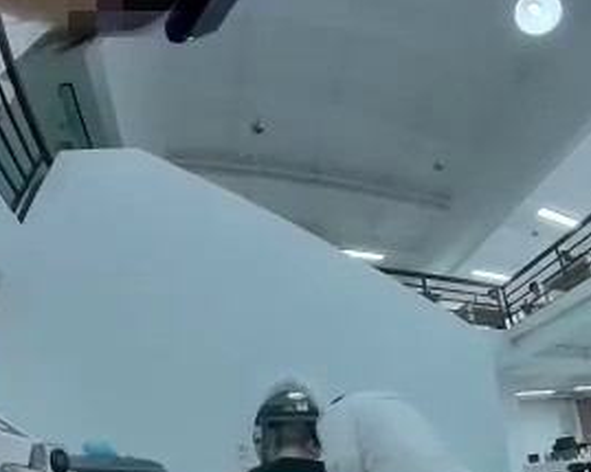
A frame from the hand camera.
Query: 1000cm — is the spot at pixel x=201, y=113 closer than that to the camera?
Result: yes
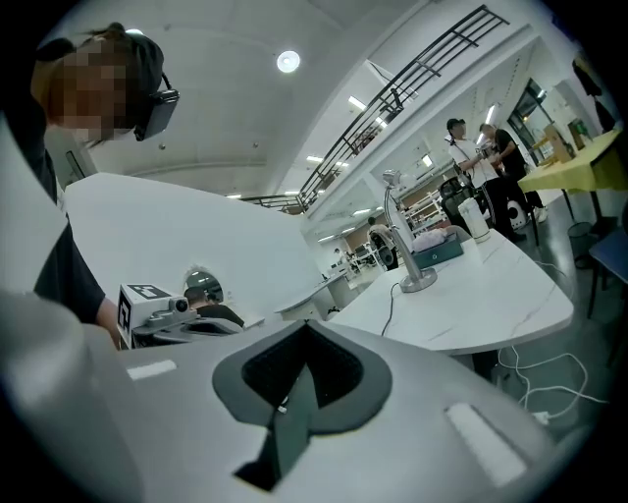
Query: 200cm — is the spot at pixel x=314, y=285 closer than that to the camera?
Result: no
